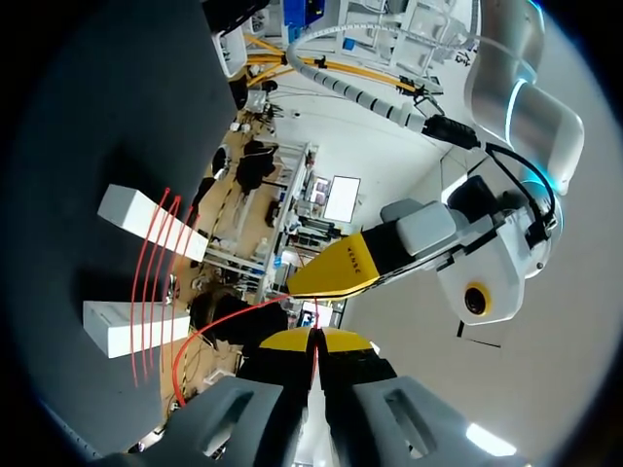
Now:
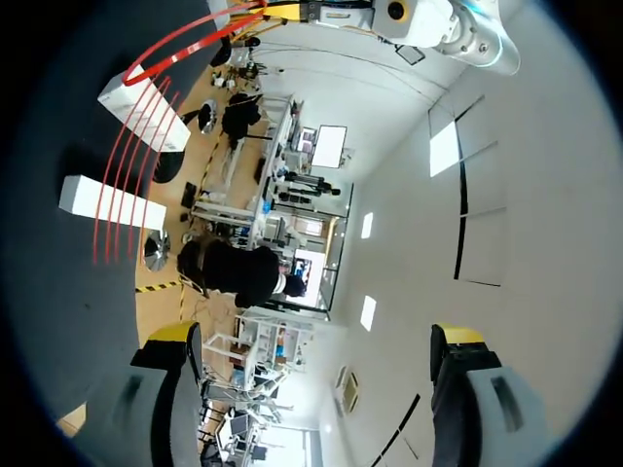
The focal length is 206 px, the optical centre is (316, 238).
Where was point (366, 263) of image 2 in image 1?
[372, 309]
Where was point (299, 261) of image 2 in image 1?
[306, 313]
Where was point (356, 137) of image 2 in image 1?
[368, 184]
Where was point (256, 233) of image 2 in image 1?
[266, 286]
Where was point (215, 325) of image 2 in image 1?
[217, 361]
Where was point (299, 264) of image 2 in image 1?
[306, 316]
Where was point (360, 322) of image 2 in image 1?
hidden
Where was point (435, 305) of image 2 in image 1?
[437, 359]
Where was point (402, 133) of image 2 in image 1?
[413, 181]
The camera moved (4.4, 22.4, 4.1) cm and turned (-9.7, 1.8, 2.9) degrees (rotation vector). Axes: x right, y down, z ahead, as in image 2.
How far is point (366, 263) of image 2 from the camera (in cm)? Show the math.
Same point in image 1: (372, 309)
Lens distortion: small
Without the rotation = (372, 309) rotated by (9.7, -1.8, -2.9) degrees = (365, 269)
Disparity in y = 269 − 263 = 6 px, too small to triangulate
Depth by eye ≈ 433.7 cm
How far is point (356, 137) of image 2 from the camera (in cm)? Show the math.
Same point in image 1: (368, 184)
Lens distortion: too large to triangulate
Depth by eye ≈ 371.6 cm
